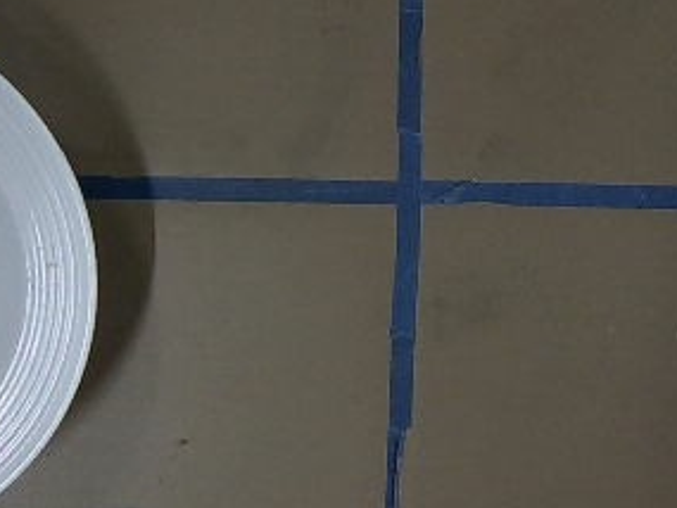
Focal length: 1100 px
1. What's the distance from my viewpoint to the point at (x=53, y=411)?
46.3 centimetres
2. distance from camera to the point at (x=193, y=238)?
47.5 centimetres
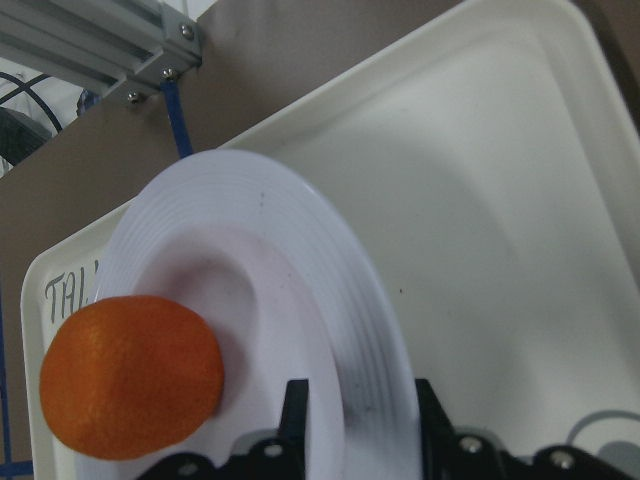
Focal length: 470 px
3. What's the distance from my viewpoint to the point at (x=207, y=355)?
20.9 centimetres
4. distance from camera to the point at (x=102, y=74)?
26.6 centimetres
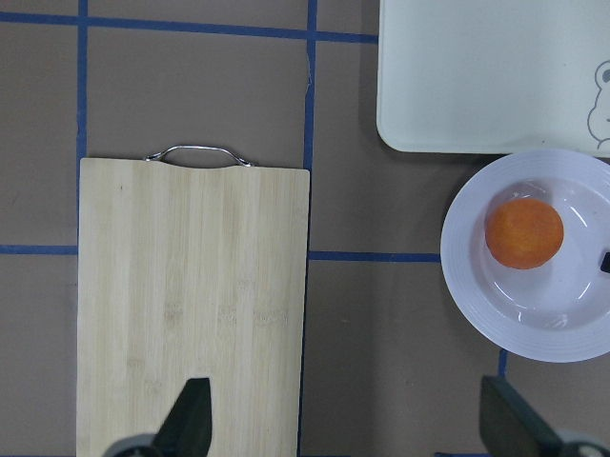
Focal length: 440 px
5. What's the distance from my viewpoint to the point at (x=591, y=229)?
49.6 centimetres
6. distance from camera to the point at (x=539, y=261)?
47.3 centimetres
